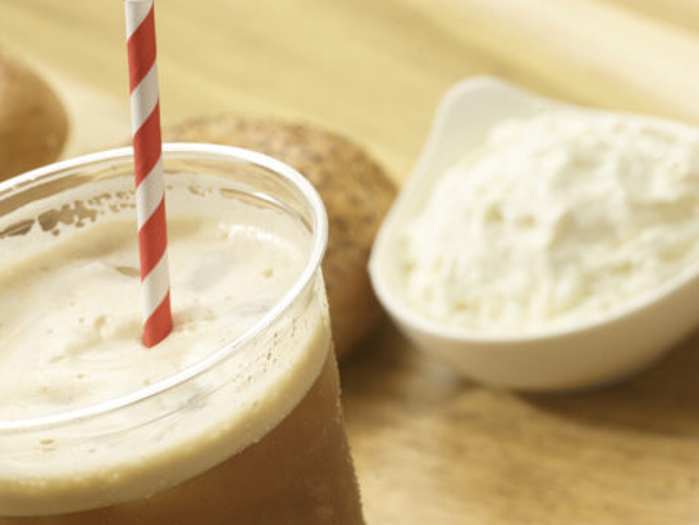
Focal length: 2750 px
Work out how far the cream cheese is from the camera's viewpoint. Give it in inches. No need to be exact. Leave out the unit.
26

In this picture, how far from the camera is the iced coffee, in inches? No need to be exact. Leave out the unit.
20

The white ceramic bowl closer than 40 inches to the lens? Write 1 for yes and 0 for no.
1

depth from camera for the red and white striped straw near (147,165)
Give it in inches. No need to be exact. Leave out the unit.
19

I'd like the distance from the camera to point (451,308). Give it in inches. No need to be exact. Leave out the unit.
27

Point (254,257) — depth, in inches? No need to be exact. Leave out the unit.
20

